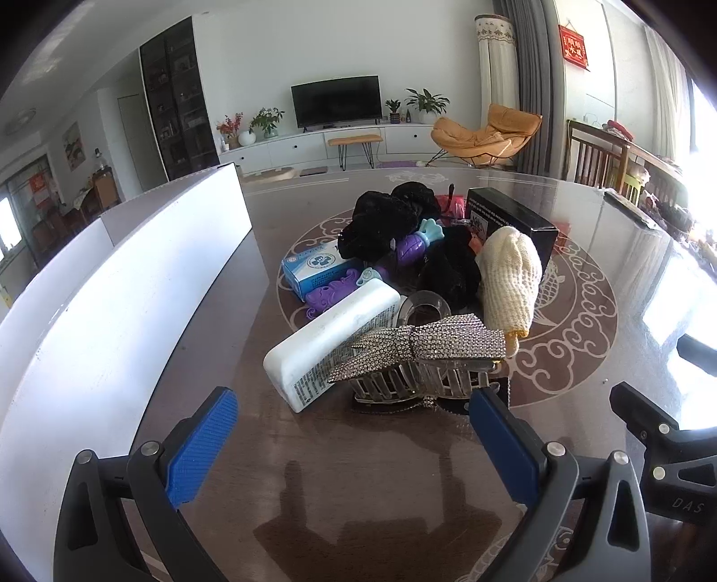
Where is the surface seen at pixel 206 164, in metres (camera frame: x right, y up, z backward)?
(-1.678, 1.698, -2.553)

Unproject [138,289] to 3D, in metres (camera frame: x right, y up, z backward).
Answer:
(-0.157, 0.016, -0.160)

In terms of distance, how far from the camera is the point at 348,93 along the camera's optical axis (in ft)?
6.913

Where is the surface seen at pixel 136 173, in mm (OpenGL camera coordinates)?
(-3399, 2177, -2965)

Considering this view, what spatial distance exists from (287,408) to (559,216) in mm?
454

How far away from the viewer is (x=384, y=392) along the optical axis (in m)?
0.139

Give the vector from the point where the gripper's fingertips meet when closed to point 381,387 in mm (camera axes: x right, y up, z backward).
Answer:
(16, -4, -6)

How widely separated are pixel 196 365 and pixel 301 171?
2.740 m

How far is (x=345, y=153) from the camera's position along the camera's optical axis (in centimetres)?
239.4

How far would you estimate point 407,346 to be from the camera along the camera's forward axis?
119mm

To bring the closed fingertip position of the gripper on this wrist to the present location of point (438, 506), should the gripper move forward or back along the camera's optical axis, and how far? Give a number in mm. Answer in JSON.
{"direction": "back", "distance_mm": 25}

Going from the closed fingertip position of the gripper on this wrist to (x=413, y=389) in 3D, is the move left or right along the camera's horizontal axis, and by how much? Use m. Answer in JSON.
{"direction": "right", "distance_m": 0.032}

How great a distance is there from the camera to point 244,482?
0.123 meters

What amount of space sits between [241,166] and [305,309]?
9.971 ft

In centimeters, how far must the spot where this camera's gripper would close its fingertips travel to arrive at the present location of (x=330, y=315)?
3.5

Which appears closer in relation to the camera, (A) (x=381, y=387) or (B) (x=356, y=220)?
(A) (x=381, y=387)

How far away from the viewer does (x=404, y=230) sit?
0.652 feet

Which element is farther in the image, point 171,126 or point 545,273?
point 171,126

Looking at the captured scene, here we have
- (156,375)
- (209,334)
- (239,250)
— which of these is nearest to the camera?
(156,375)

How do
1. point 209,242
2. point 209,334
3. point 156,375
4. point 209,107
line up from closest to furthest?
point 156,375
point 209,334
point 209,242
point 209,107

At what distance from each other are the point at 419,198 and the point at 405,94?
280.3 centimetres

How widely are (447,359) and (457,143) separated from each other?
78.97 inches

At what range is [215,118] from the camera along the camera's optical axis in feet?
7.232

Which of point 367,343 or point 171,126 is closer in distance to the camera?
point 367,343

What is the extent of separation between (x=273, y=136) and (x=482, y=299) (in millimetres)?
3060

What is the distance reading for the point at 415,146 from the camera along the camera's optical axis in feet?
7.627

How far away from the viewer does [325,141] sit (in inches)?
92.45
